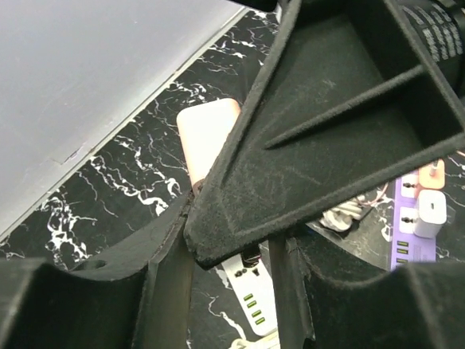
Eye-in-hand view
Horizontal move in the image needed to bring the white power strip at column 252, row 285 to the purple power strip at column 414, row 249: right.
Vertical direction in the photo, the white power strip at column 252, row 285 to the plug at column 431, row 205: up.
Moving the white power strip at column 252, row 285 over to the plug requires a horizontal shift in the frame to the right.
